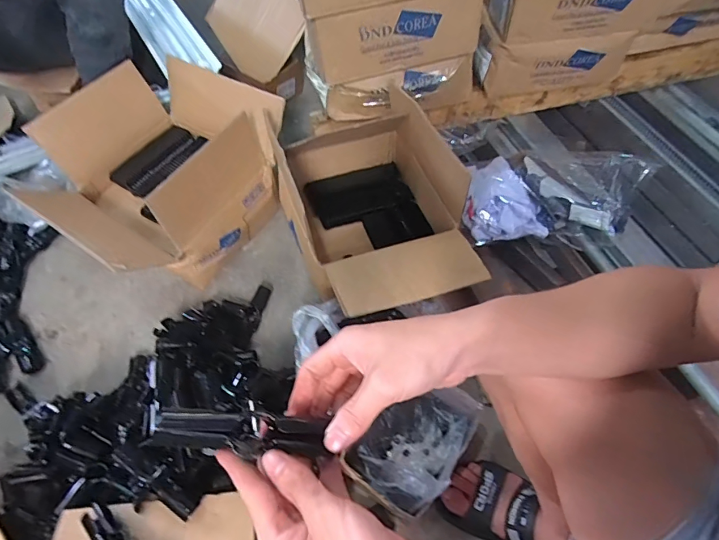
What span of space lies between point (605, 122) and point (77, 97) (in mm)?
1192

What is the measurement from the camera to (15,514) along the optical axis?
0.606m

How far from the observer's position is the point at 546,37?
0.894 meters

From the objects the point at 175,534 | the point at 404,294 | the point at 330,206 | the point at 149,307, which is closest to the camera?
the point at 175,534

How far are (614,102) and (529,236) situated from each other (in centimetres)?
49.2

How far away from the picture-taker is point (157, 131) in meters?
1.010

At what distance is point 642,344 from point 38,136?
1031 mm

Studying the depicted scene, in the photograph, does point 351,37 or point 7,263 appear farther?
point 7,263

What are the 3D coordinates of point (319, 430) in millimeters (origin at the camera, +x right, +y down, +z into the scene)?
(-30, 121, 334)

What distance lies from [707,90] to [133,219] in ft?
4.835

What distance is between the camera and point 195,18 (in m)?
1.598

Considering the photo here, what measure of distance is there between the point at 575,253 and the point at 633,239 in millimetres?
109

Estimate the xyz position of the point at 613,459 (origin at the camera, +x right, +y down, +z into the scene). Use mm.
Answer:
(251, 187, 442)

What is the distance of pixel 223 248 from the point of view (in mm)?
902

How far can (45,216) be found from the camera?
0.746m

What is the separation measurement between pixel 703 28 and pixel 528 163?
568mm

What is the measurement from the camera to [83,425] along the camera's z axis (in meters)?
0.699

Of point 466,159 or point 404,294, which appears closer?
point 404,294

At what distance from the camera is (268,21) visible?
1.129 metres

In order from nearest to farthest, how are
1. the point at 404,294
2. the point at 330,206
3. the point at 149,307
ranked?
the point at 404,294 < the point at 149,307 < the point at 330,206

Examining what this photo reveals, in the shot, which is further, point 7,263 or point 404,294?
point 7,263

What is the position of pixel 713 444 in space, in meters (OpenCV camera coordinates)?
(0.348, 0.171, 0.443)

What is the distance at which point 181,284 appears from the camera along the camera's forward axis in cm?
90.6
